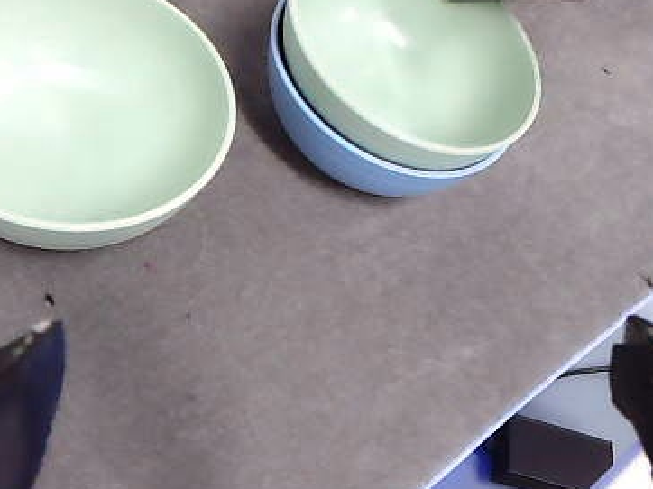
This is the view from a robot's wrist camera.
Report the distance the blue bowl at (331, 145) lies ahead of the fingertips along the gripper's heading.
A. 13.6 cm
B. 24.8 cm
B

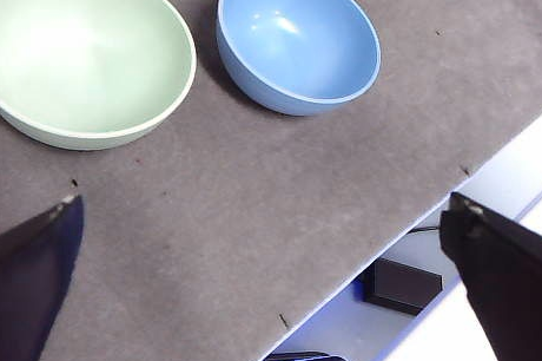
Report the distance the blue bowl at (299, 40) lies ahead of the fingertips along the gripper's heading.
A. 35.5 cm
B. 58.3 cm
A

